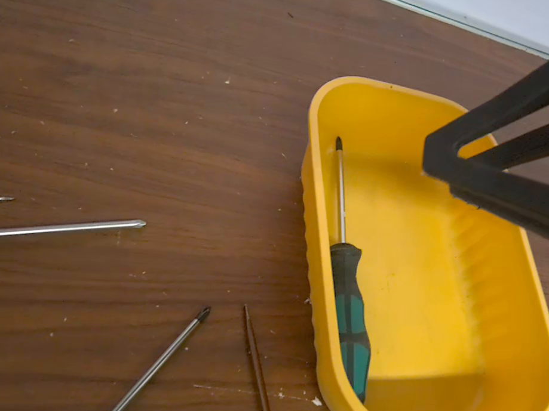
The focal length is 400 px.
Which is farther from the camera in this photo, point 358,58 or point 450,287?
point 358,58

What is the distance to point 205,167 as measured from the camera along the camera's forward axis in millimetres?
325

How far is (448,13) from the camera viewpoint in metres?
0.52

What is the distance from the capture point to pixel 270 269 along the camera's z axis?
0.959ft

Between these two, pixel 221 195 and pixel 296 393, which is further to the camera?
pixel 221 195

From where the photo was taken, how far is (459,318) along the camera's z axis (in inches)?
11.93

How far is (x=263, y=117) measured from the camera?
1.194 ft

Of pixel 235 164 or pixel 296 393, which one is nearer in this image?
pixel 296 393

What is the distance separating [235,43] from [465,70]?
277mm

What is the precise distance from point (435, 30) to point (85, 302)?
471mm

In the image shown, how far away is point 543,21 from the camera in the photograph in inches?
20.82

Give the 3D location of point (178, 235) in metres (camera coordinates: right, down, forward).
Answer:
(-0.063, 0.022, 0.292)

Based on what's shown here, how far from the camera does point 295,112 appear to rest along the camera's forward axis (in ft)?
1.24

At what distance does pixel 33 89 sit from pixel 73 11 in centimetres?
8.0

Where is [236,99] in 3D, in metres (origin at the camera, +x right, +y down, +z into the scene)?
(-0.028, -0.080, 0.367)

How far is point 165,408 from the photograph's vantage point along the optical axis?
0.772 ft

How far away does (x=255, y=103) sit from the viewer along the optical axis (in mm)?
370

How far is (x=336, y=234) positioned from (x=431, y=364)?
0.390 ft

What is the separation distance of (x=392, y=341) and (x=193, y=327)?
14.2cm

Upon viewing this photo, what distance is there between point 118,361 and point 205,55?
25.0 centimetres

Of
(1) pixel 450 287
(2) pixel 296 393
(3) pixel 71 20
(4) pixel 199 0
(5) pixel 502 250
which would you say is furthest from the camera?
(4) pixel 199 0

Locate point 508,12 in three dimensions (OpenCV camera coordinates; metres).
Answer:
(0.308, -0.234, 0.524)

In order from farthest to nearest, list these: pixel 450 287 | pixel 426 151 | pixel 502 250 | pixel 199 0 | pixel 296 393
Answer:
pixel 199 0
pixel 450 287
pixel 502 250
pixel 296 393
pixel 426 151
